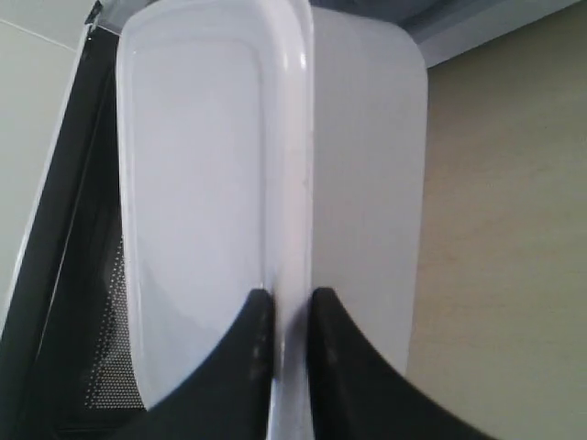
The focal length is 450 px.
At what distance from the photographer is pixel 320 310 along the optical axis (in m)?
0.10

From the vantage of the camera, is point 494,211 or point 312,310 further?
point 494,211

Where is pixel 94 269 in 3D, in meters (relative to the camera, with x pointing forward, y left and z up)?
(0.335, 0.145, -0.050)

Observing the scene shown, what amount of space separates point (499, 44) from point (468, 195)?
127mm

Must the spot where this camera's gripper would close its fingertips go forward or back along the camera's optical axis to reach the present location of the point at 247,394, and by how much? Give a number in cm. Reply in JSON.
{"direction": "back", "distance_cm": 4.9}

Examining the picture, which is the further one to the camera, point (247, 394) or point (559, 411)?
point (559, 411)

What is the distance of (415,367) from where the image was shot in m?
0.35

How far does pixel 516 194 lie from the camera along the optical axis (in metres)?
0.32

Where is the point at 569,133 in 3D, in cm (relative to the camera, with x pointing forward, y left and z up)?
(30.4, -18.5, 4.5)

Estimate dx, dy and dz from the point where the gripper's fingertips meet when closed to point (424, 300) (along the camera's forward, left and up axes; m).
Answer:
(0.239, -0.105, -0.047)

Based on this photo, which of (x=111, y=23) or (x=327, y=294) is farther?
(x=111, y=23)

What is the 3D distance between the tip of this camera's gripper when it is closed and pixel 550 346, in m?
0.23

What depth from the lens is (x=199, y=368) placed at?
0.08 metres

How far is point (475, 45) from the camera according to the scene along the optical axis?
350mm

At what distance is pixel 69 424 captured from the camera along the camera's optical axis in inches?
12.20

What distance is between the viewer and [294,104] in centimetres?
10.4

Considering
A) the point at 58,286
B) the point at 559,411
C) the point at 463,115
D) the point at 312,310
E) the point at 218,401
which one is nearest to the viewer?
the point at 218,401

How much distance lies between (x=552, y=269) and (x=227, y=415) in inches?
11.19

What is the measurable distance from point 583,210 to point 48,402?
14.45 inches

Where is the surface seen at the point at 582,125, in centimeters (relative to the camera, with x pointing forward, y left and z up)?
(29.8, -19.0, 5.0)

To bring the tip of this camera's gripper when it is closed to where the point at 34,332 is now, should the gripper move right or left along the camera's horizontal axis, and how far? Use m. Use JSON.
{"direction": "left", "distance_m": 0.169}

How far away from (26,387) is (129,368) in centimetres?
7.1

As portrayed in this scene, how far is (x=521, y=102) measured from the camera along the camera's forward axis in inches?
13.35

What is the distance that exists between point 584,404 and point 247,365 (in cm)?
25.9

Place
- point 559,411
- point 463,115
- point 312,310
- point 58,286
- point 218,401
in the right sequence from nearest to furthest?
point 218,401, point 312,310, point 559,411, point 58,286, point 463,115

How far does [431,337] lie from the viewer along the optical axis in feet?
1.13

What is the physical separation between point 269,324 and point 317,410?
21 mm
